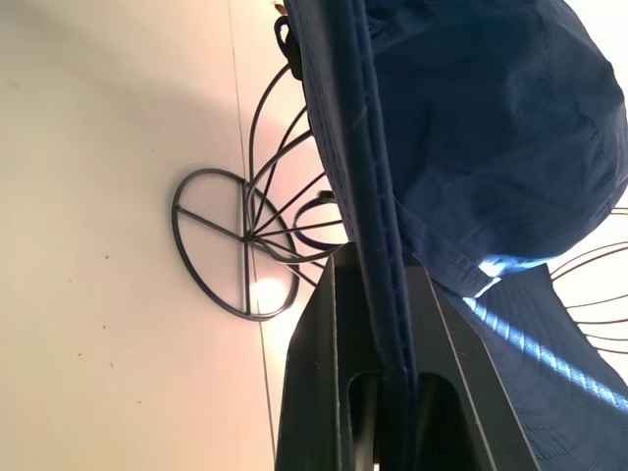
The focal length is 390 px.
How far off is point [562, 199] from whoever took this picture?

about 14.2 cm

How far off is point [497, 186] from whoever took this picture?

about 13.5 cm

How far off is point [340, 315] from whoever took this picture?

about 6.9 cm

How far off is point [187, 316] from whoever took this picture?

about 26.5 cm

How far off is point [589, 106] from whoever took this picture?

about 13.3 cm

